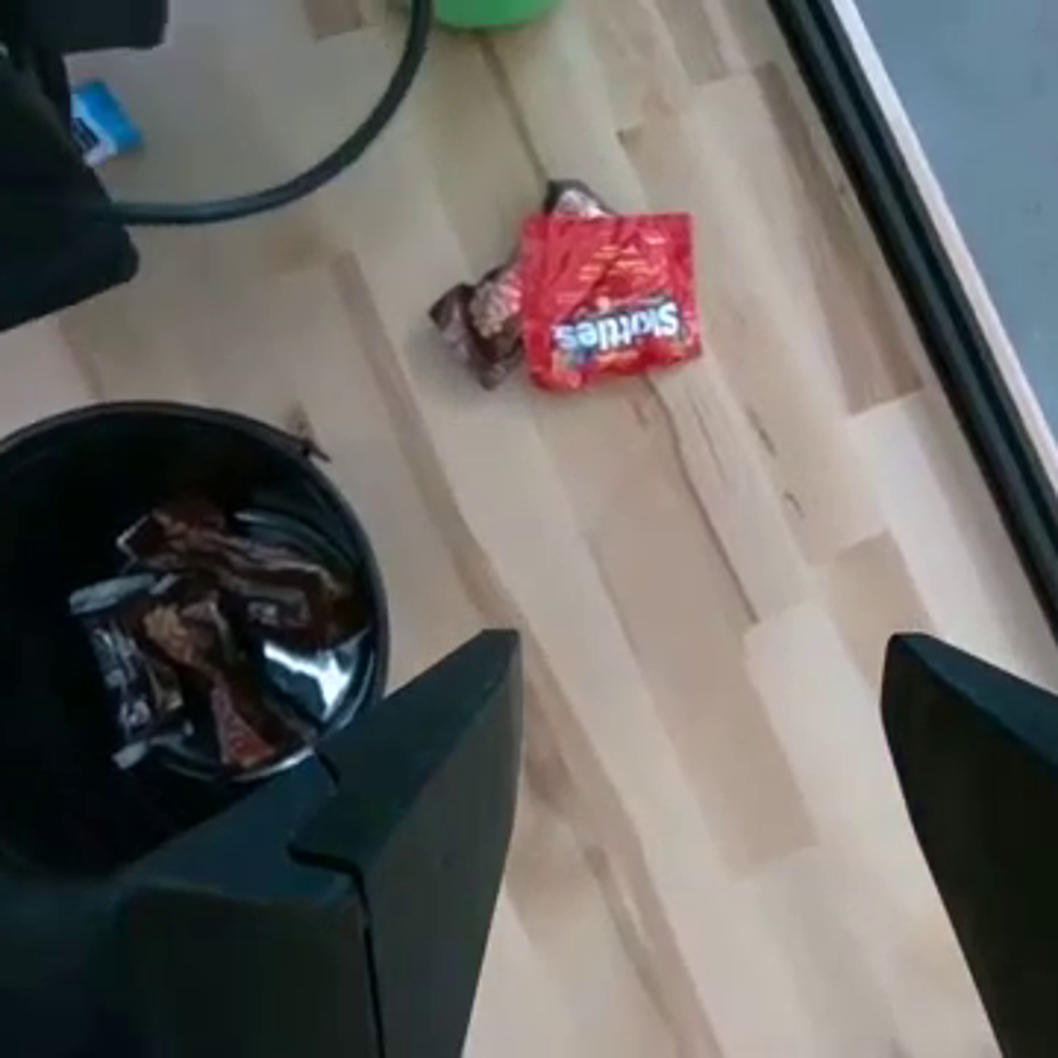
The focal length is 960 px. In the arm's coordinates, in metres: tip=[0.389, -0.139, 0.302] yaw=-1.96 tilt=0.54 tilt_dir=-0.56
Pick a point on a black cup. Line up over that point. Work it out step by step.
Black cup: pixel (121, 630)
Spot straight below the gripper: (592, 689)
Error right in the picture ~ -0.181 m
Error up in the picture ~ 0.020 m
Picture right, in the arm's axes = (cos(yaw), sin(yaw)) = (cos(-1.96), sin(-1.96)) = (-0.379, -0.925)
Picture up, in the arm's axes = (-sin(yaw), cos(yaw)) = (0.925, -0.379)
Move = error right * picture right + error up * picture up = -0.181 * (-0.379, -0.925) + 0.020 * (0.925, -0.379) = (0.087, 0.160) m
New position = tip + move = (0.389, -0.139) + (0.087, 0.160) = (0.476, 0.021) m
Distance to move = sqrt(0.087**2 + 0.160**2) = 0.182 m
Lined up before moving (within 0.02 m)? 0.182 >= 0.02, so no
